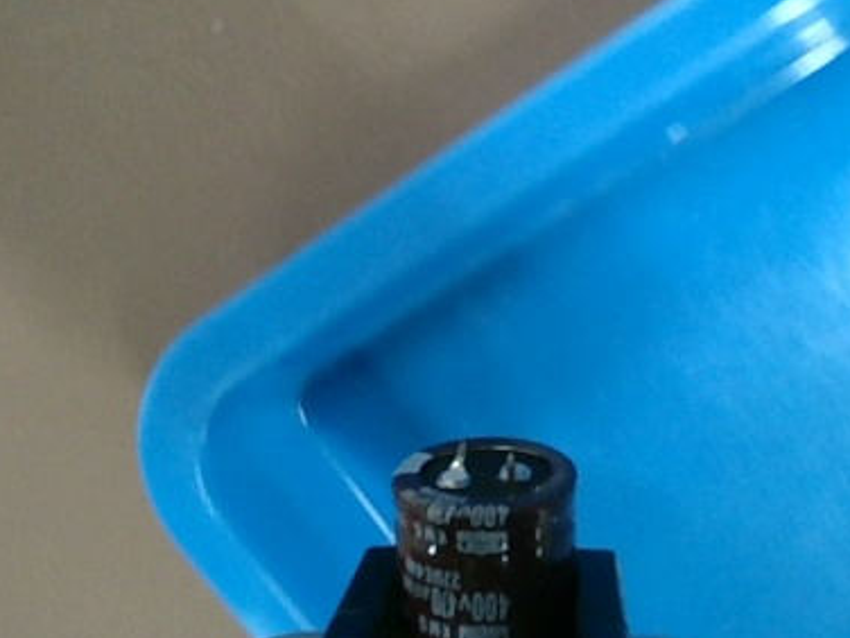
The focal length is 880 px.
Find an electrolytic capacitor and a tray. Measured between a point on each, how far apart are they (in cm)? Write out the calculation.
Electrolytic capacitor: pixel (482, 596), depth ≈ 13.0 cm
Tray: pixel (265, 424), depth ≈ 18.5 cm
Offset in the image plane ≈ 5.3 cm
Depth offset = 18.5 - 13.0 = 5.5 cm
Total distance = √(offset in the image plane² + depth offset²) = √(5.3² + 5.5²) = 7.6 cm
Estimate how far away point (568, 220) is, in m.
0.177
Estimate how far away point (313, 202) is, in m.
0.187
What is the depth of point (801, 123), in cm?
16.7
